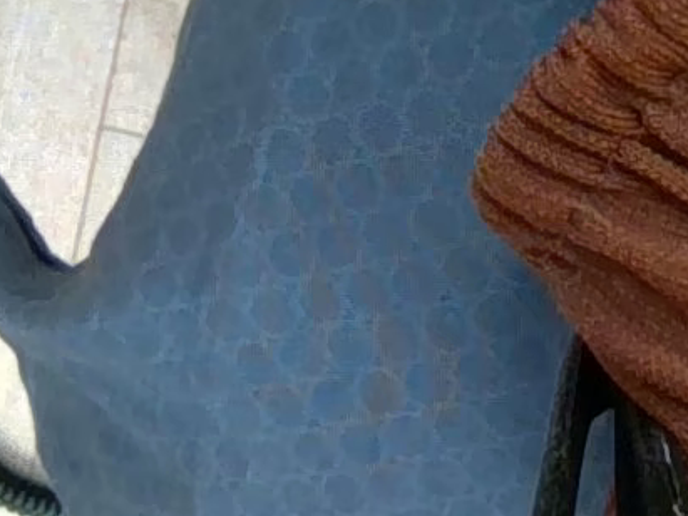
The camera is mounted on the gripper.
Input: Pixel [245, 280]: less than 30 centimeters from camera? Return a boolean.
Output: True
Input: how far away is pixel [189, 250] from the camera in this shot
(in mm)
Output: 185 millimeters
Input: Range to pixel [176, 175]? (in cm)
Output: 19.2 centimeters
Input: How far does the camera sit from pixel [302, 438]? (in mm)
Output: 178 millimeters
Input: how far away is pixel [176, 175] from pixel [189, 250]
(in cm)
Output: 1.5 centimeters
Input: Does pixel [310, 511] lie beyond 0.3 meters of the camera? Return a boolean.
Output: False
